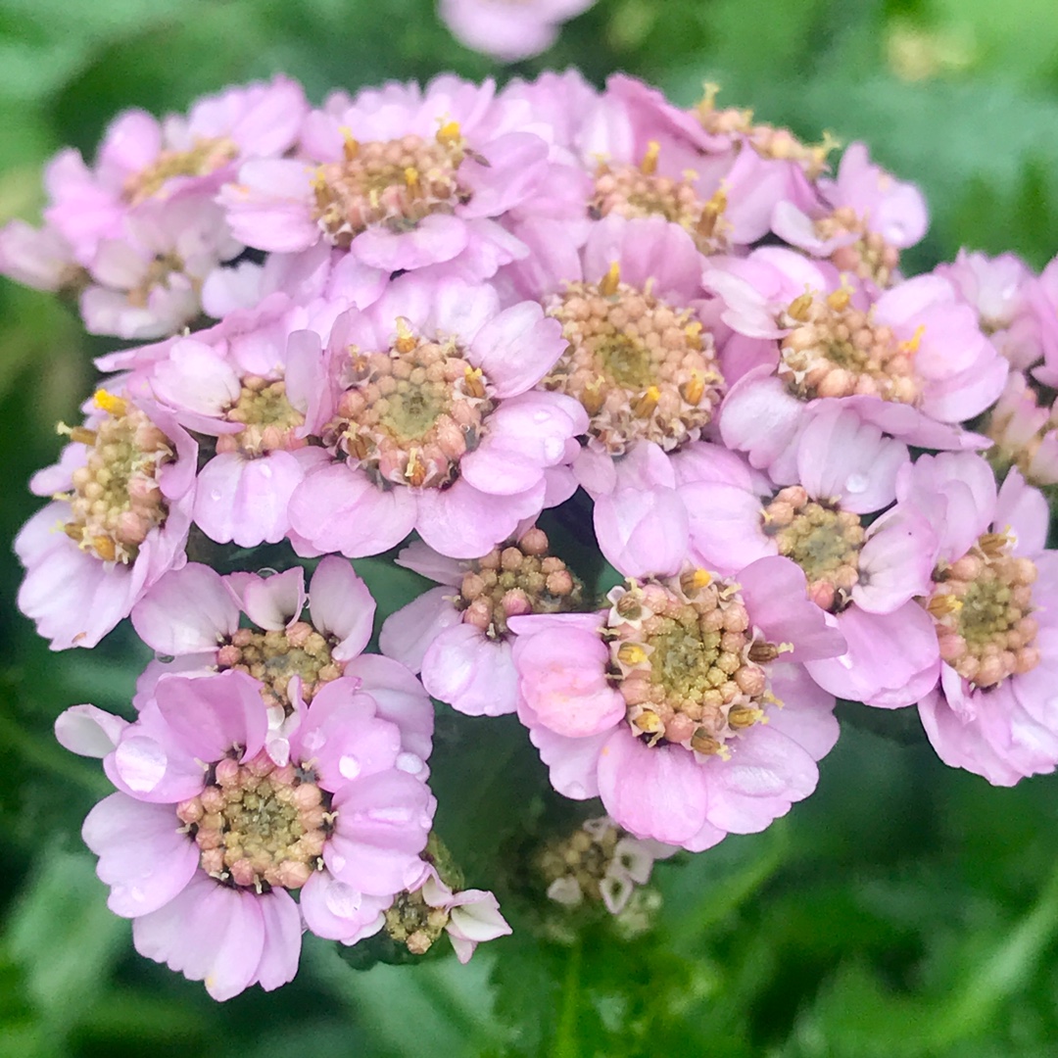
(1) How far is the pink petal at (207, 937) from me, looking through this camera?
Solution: 64 millimeters.
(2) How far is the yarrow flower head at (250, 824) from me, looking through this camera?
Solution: 65 millimeters.
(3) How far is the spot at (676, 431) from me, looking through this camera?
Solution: 70 millimeters.
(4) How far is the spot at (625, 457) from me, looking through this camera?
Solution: 69 millimeters.
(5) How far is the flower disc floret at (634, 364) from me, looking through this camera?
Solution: 71 millimeters.
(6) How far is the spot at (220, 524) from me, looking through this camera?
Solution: 66 millimeters.
